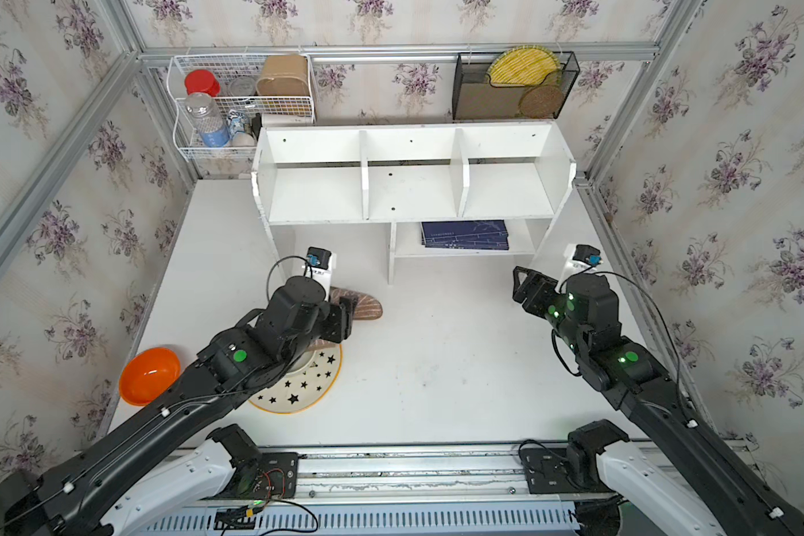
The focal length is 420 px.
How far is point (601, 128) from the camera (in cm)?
116.5
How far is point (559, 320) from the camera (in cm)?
66.5
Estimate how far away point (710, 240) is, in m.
0.889
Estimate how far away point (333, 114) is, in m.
1.123
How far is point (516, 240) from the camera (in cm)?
92.9
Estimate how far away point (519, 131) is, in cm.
83.1
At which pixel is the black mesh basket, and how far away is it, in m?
(476, 98), 0.974 m
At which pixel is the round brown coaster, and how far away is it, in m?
(542, 101), 0.989 m
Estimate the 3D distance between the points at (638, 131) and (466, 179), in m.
0.640
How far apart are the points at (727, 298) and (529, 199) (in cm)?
44.8
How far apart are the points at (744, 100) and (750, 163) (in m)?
0.123
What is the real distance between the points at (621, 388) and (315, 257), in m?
0.449
